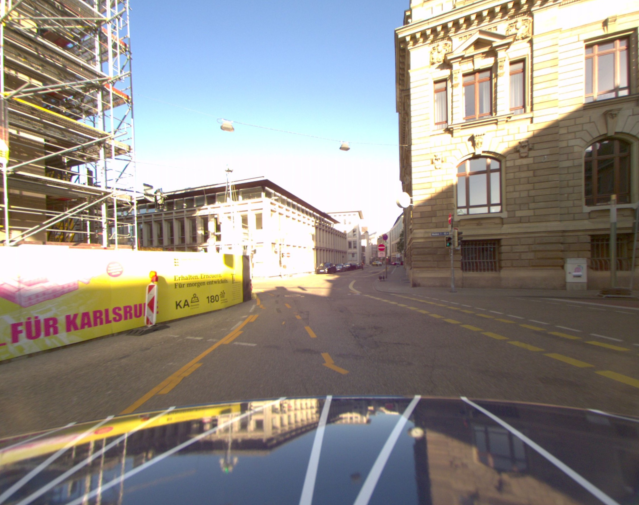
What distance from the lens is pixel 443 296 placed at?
12045mm

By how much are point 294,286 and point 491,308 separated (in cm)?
1282

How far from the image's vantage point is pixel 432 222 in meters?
15.2

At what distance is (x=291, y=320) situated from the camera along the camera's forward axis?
7.77m

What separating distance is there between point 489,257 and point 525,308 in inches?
261

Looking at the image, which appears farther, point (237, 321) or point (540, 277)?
point (540, 277)

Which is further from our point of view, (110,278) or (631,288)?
(631,288)

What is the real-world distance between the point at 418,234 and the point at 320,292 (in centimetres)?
672

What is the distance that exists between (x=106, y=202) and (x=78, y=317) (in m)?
6.71

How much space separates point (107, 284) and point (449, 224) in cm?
1531

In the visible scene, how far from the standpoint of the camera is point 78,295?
5.69 meters

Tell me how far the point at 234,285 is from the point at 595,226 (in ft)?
56.1

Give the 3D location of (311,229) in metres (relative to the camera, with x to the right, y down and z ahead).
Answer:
(-1.19, -3.67, 42.17)

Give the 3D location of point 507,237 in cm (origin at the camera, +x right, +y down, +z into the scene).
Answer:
(1013, -80, 1364)

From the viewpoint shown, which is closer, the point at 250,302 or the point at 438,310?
the point at 438,310

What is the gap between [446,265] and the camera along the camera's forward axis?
48.5 feet

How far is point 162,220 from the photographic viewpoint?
35665 mm

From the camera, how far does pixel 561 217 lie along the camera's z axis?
12.9m

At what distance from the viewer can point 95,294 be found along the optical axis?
5999 millimetres

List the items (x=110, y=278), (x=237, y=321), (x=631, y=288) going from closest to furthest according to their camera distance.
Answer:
(x=110, y=278) < (x=237, y=321) < (x=631, y=288)

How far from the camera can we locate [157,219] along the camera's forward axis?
35632 mm

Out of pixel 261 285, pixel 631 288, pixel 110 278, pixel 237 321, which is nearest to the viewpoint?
pixel 110 278

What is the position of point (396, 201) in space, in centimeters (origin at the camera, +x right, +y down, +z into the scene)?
(451, -297, 1519)
